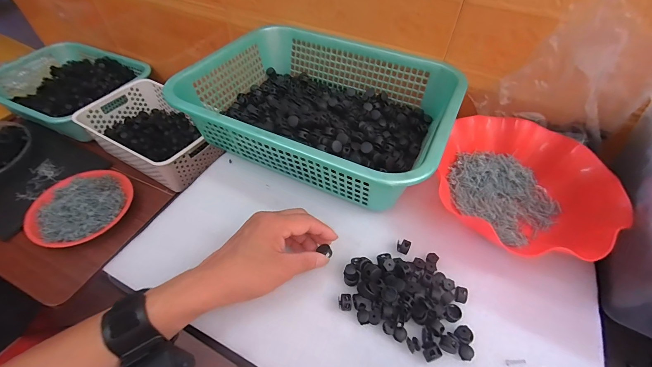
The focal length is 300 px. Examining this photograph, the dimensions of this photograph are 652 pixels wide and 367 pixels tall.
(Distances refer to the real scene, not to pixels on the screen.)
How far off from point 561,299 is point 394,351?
0.20m

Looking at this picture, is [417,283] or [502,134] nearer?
[417,283]

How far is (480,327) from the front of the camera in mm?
318

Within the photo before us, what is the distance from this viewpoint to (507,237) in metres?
0.36

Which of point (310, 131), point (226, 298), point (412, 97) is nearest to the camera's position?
point (226, 298)

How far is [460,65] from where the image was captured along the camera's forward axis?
0.49 metres

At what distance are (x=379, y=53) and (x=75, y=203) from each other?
670 millimetres

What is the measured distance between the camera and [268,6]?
0.60 meters

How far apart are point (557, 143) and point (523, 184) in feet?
0.24

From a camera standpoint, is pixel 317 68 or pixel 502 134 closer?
pixel 502 134

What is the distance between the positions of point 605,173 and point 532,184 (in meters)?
0.08

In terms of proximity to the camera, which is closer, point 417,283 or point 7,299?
point 417,283

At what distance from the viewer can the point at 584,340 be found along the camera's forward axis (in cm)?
30.9

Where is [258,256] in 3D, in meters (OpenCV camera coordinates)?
(-0.065, 0.070, 0.291)

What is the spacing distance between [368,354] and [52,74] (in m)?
1.24

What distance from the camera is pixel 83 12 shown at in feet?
3.81

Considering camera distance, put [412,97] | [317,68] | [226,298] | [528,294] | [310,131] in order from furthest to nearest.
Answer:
[317,68], [412,97], [310,131], [528,294], [226,298]

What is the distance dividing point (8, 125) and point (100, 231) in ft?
1.66

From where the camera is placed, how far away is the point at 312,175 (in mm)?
404

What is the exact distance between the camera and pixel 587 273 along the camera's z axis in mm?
355

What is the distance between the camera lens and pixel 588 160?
15.73 inches

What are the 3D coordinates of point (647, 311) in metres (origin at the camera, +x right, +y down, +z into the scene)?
(0.313, 0.125, 0.294)

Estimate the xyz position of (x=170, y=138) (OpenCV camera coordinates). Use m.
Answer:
(-0.376, -0.108, 0.730)
